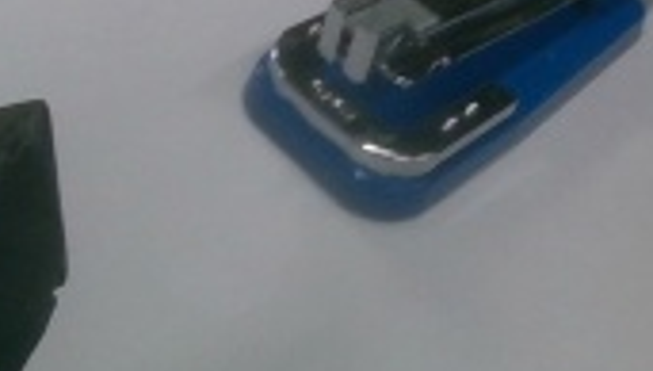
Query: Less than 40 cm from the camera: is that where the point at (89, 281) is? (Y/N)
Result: Y.
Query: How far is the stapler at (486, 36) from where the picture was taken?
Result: The camera depth at the stapler at (486, 36) is 21.2 cm.
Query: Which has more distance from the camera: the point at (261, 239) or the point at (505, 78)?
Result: Of the pair the point at (505, 78) and the point at (261, 239), the one farther out is the point at (505, 78).
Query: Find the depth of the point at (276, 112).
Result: The depth of the point at (276, 112) is 20.4 cm.
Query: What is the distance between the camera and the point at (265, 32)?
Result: The depth of the point at (265, 32) is 23.3 cm.
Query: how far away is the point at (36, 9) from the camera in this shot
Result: Looking through the camera, the point at (36, 9) is about 22.1 cm away.
